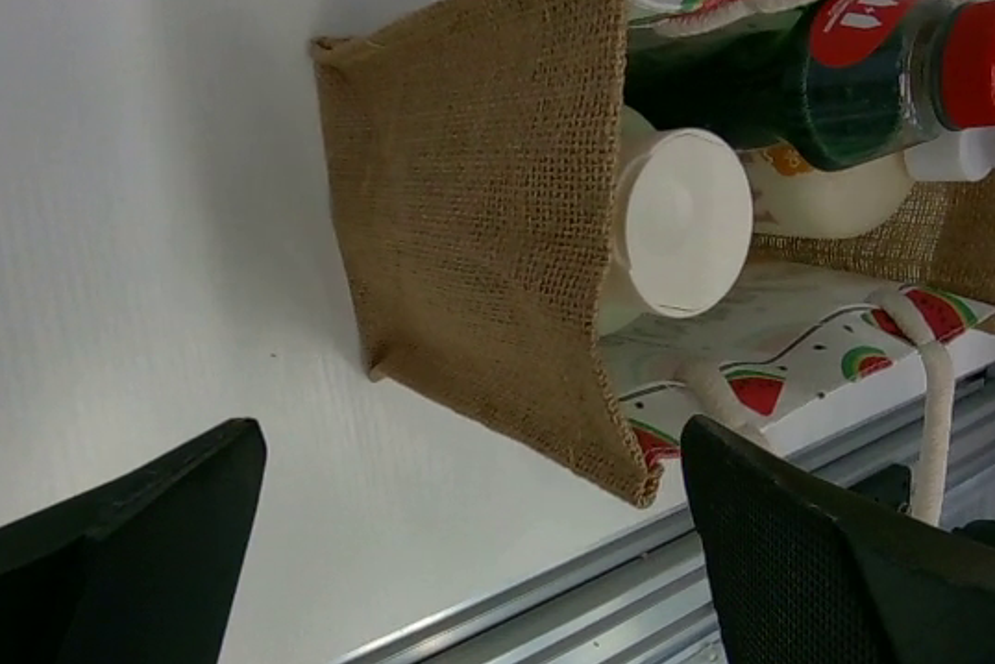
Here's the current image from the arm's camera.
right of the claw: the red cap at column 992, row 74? Yes.
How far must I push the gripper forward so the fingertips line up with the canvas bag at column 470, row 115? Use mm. 98 mm.
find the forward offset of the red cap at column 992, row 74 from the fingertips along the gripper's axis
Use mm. 77 mm.
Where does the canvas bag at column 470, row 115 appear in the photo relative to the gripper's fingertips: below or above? Above.
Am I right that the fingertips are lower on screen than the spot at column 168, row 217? Yes.
